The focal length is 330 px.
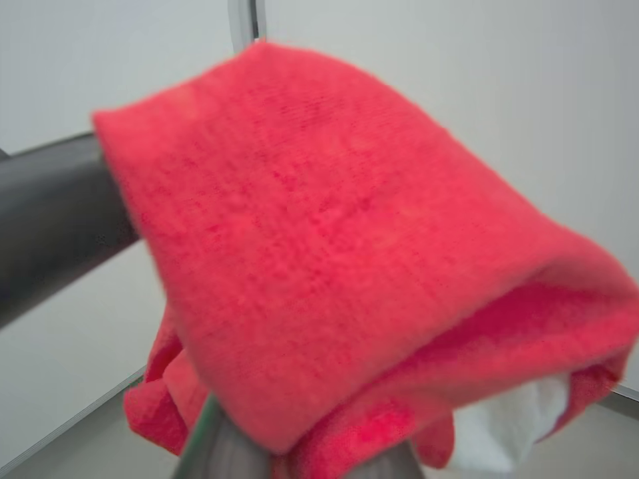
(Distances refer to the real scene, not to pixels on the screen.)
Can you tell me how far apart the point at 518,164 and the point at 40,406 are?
2.902ft

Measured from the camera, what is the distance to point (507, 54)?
1.514ft

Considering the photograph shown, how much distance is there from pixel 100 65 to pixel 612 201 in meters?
0.766

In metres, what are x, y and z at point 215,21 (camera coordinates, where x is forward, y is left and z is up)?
(0.592, 0.196, 0.415)

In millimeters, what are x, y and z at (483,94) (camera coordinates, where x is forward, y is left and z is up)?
(497, -239, 213)

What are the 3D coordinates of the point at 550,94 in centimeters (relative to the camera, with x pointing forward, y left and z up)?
(45.8, -30.8, 19.4)

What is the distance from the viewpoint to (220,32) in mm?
601

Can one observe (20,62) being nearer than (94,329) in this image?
Yes

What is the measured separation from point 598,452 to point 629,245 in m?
0.342

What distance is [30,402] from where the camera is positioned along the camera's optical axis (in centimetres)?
50.8

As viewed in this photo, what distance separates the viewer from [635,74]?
15.93 inches

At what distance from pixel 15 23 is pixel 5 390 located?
570mm

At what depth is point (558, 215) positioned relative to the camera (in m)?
0.507

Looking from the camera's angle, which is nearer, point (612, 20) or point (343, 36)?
point (612, 20)

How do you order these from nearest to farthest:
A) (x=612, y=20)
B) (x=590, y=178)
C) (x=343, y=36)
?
(x=612, y=20) → (x=590, y=178) → (x=343, y=36)

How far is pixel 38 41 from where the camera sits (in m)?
0.411

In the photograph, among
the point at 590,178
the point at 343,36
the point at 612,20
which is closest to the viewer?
the point at 612,20

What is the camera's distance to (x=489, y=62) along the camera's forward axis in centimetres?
47.6

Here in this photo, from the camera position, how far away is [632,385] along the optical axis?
0.531m

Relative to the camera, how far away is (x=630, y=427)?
56.8 cm

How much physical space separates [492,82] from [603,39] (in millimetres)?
124

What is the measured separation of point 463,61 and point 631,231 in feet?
1.074
